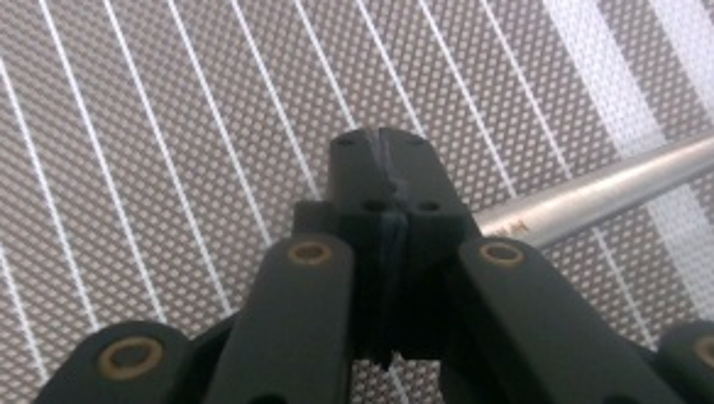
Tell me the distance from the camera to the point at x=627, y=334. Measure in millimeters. around 105 mm
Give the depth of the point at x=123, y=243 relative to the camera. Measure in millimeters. around 101 mm
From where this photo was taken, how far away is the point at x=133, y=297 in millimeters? around 100 mm
